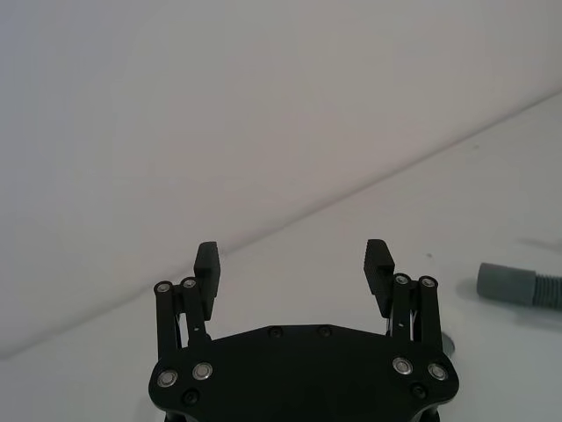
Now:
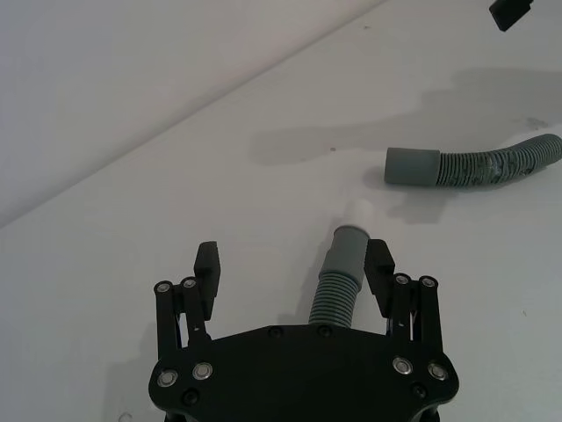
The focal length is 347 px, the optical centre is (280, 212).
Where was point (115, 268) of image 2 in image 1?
hidden
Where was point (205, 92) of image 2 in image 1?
[323, 198]
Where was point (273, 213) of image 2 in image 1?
[367, 308]
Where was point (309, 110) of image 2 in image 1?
[412, 219]
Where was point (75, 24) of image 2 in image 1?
[238, 151]
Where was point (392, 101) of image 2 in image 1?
[496, 217]
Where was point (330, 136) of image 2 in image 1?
[429, 245]
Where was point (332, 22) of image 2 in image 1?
[443, 140]
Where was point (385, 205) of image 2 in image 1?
[477, 316]
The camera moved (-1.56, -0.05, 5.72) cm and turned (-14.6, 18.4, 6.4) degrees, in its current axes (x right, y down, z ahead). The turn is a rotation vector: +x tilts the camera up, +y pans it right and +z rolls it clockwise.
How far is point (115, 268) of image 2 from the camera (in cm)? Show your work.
Same point in image 1: hidden, so can't triangulate
Estimated depth: about 24.0 cm
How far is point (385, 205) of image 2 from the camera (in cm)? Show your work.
Same point in image 1: (477, 316)
Lens distortion: small
With the camera's turn undone = (477, 316) rotated by (14.6, -18.4, -6.4) degrees = (349, 204)
Shift in x = 349 - 385 = -36 px
Pixels from centre = 349 - 280 = 69 px
Depth = (focal length * move right - pixels from centre * move ahead) / shift = (347 * (-1.56) - 69 * 5.72) / (-36) = (-541.32 - 394.68) / (-36) = -936 / (-36) = 26.0 cm
